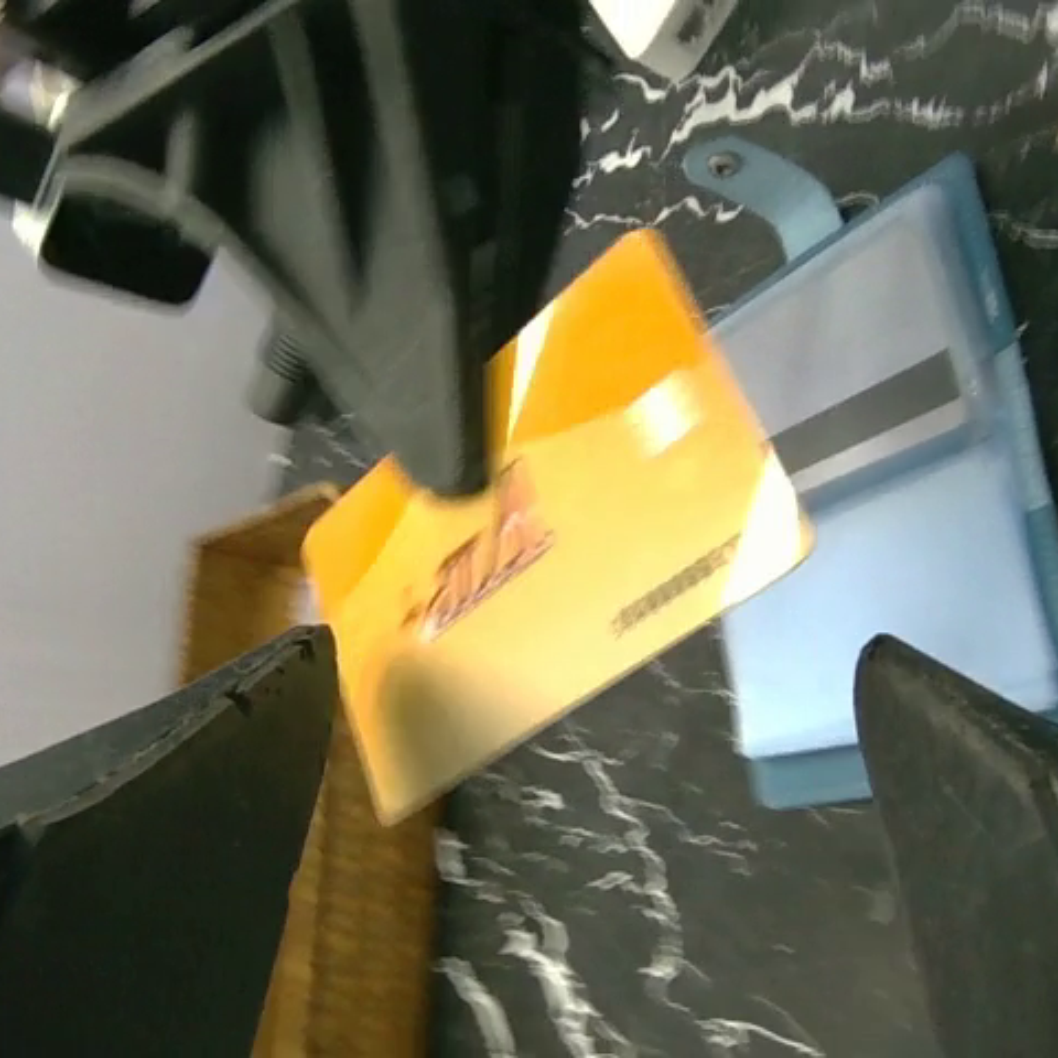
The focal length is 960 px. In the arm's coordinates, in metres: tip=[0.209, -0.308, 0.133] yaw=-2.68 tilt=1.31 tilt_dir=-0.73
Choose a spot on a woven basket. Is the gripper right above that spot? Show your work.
Woven basket: pixel (347, 992)
Where the gripper would land: (591, 651)
Gap right in the image ≈ -0.276 m
Gap up in the image ≈ -0.107 m
Image right, in the arm's axes = (cos(yaw), sin(yaw)) = (cos(-2.68), sin(-2.68)) = (-0.895, -0.445)
Image up, in the arm's axes = (-sin(yaw), cos(yaw)) = (0.445, -0.895)
Move = gap right · image right + gap up · image up = -0.276 · (-0.895, -0.445) + (-0.107) · (0.445, -0.895) = (0.199, 0.219) m
Goal = tip + move = (0.209, -0.308) + (0.199, 0.219) = (0.408, -0.089) m
Distance to move = √(0.199² + 0.219²) = 0.296 m
Lined up (within 0.02 m)? 0.296 ≥ 0.02, so no
